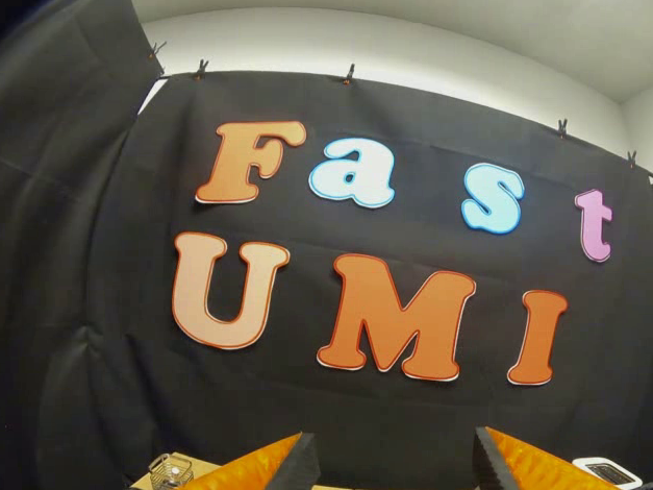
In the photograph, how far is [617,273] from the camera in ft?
2.52

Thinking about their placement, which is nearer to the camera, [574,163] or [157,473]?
[157,473]

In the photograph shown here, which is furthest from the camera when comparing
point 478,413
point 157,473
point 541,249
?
point 541,249

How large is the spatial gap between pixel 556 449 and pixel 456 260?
2.404 feet

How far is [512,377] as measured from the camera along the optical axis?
68.4 cm

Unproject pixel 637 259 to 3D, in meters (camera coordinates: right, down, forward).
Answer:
(1.067, 0.012, 0.781)

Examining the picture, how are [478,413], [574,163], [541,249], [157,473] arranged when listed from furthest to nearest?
[574,163] > [541,249] > [478,413] > [157,473]

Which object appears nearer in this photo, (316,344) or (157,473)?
(157,473)

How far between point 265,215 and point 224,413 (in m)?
0.59

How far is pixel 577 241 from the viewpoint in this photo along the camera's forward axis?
0.81 meters

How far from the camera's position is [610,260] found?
78.8 centimetres

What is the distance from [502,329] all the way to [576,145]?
2.995ft

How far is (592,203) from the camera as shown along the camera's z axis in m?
0.86

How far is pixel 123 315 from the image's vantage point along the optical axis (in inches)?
31.35

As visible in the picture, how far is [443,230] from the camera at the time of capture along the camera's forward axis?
0.83 m

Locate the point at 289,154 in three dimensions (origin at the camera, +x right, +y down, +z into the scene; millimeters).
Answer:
(-117, -301, 949)

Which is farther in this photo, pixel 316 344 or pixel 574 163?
pixel 574 163

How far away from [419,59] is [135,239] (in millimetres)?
2141

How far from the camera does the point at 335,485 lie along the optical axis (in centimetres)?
65.0

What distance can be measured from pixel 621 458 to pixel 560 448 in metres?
0.36

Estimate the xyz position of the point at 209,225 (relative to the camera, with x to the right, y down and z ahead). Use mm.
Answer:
(-316, -65, 863)

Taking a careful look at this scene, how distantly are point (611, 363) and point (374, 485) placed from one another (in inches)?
32.47

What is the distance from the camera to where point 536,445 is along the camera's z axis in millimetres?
630
